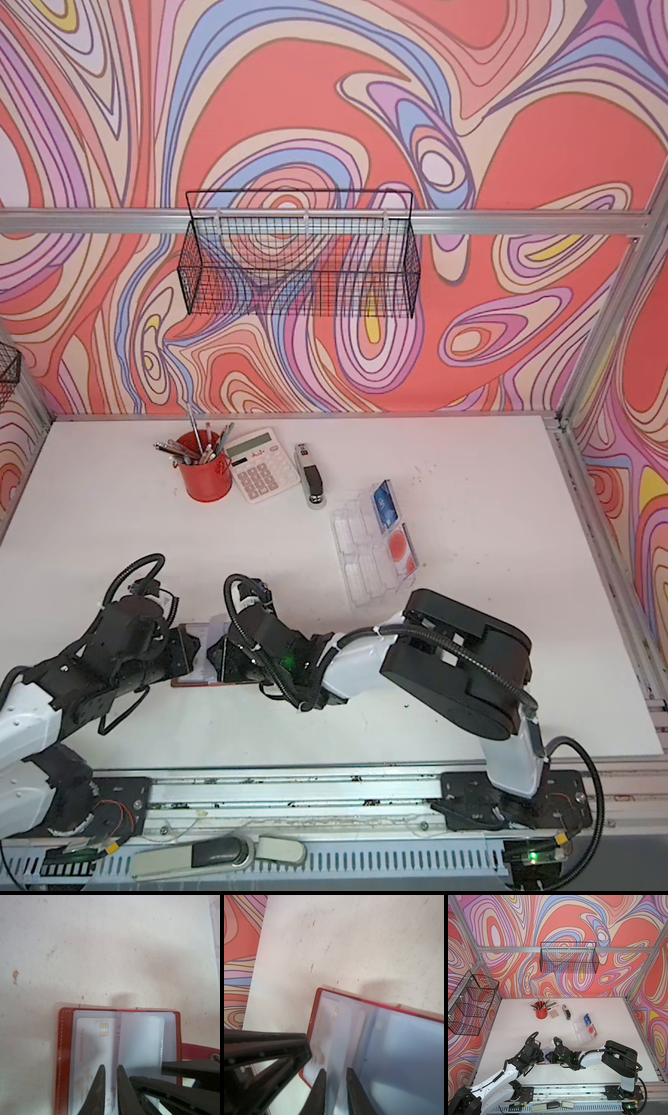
The spot at pixel <277, 937> lies at roughly 27.6cm from the camera.
Measured from the camera, the closer of the spot at pixel <384, 1031> and the spot at pixel <226, 906> is the spot at pixel <384, 1031>.
The estimated depth of the spot at pixel <276, 928> from the camera is 29.1cm.
Seen from the camera, of the spot at pixel <345, 949> and the spot at pixel <403, 1028> the further one is the spot at pixel <345, 949>.
The straight-line distance between the spot at pixel <384, 1031> and the spot at pixel <226, 906> is 53.0cm.
